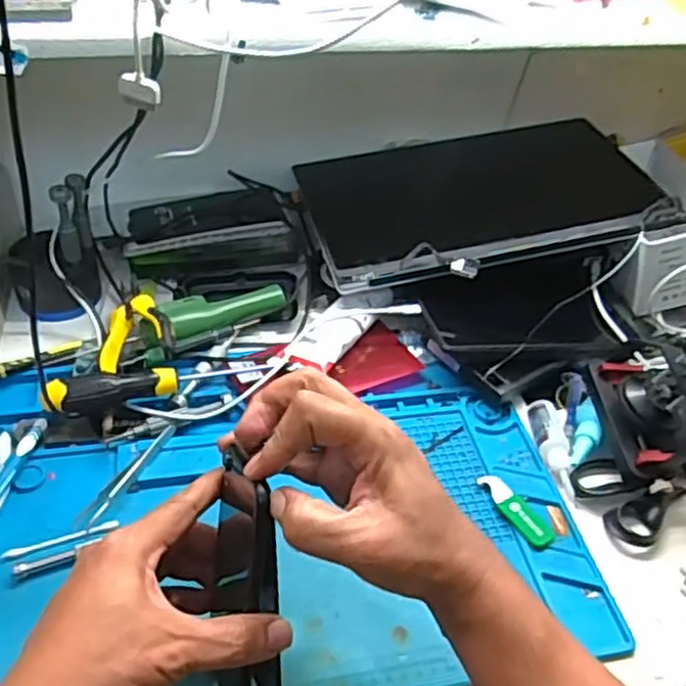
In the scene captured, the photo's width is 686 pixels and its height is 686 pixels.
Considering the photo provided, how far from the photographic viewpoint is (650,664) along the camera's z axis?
0.473 m

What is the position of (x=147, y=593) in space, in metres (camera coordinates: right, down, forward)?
(-0.103, 0.132, 0.365)

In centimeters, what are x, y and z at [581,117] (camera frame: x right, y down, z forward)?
(28.9, -27.4, 86.4)

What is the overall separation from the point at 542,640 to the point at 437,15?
1.552ft

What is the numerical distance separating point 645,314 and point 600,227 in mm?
100

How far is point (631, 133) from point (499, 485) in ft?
1.910

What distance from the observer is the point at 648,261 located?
27.22 inches

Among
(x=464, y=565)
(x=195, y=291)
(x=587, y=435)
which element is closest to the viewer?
(x=464, y=565)

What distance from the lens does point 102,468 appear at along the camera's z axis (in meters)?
0.546

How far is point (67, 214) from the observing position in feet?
2.060

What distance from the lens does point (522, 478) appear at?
57.1 cm

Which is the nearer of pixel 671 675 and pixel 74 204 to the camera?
pixel 671 675

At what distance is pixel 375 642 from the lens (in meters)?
0.464

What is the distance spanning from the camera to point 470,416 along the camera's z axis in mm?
620

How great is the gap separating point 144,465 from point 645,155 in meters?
0.643

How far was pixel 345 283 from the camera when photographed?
64.6 centimetres

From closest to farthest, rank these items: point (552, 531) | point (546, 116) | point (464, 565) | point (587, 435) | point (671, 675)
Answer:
1. point (464, 565)
2. point (671, 675)
3. point (552, 531)
4. point (587, 435)
5. point (546, 116)

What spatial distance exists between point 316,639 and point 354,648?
0.026 meters

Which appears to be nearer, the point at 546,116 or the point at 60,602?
the point at 60,602

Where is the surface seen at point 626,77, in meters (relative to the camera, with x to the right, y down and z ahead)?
(0.337, -0.316, 0.849)

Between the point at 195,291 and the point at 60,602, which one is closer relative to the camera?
the point at 60,602

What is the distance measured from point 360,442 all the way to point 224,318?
1.066 ft

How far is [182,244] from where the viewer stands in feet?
2.320
